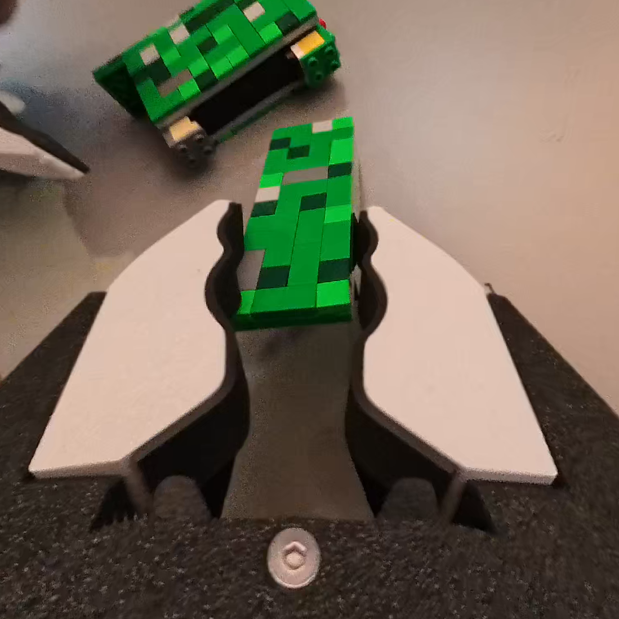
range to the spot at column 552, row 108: 6.4 in
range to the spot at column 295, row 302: 4.5 in
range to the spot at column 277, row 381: 6.6 in
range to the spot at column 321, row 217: 5.2 in
